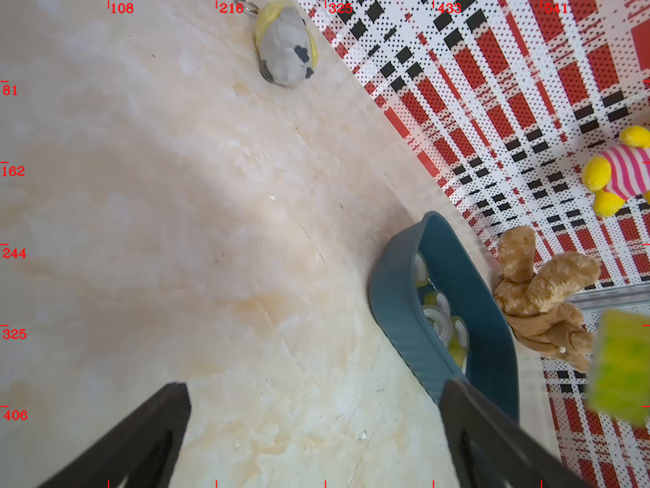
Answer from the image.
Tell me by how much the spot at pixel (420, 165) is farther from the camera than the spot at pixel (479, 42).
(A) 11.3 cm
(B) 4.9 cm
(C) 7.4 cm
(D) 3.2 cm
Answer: A
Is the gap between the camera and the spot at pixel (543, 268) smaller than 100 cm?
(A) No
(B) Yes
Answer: B
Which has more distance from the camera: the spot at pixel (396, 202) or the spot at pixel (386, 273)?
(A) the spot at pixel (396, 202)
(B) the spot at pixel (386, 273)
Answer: A
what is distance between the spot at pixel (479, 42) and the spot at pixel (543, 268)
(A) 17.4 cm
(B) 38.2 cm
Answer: B
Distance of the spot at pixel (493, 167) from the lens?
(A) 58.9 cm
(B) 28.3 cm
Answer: A
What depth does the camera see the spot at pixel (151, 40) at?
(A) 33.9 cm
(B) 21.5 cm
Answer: B
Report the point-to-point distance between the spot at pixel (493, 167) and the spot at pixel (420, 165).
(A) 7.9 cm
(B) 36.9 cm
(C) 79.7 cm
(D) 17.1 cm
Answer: D
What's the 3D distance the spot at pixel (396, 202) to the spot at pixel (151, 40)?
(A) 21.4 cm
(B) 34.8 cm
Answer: B
